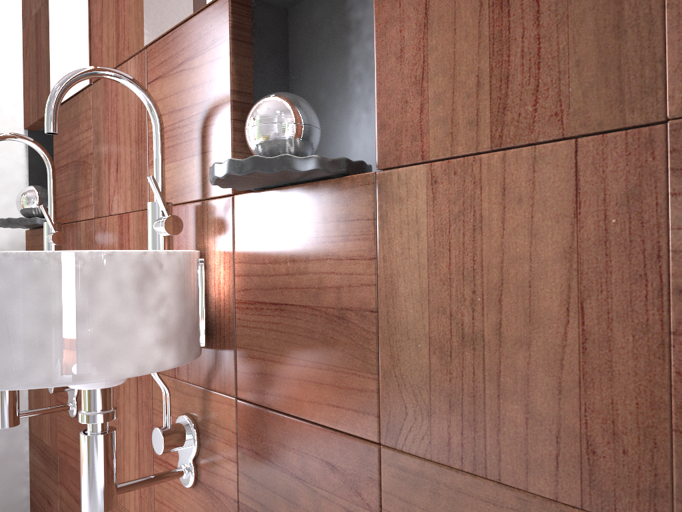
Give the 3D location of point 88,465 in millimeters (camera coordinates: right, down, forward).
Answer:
(-391, 323, 915)

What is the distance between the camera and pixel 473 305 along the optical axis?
585 millimetres

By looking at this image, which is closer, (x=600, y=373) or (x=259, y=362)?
(x=600, y=373)

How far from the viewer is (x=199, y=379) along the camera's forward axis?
1.01 metres

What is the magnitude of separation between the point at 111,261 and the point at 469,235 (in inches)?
17.8

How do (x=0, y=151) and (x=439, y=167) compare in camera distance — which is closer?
(x=439, y=167)

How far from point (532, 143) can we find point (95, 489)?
816 mm

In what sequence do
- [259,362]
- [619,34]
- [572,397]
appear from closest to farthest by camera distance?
1. [619,34]
2. [572,397]
3. [259,362]

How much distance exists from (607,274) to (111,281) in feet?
1.90

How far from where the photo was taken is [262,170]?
70cm

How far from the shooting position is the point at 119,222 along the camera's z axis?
1.28 meters

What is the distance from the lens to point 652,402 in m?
0.46

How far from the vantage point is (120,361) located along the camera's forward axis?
0.76 metres

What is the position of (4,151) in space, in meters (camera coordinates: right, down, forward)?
(-1.05, -0.33, 1.83)

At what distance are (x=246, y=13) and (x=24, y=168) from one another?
1265 mm

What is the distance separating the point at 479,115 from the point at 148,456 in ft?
3.14

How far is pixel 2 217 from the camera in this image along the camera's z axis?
183 cm

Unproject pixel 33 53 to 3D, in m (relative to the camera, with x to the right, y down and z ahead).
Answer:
(-0.92, -0.61, 1.78)

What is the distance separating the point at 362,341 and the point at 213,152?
17.5 inches

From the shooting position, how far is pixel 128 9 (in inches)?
48.1

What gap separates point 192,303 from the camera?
89cm

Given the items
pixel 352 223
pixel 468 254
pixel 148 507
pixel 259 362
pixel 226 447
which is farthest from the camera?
pixel 148 507

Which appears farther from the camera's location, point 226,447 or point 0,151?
point 0,151
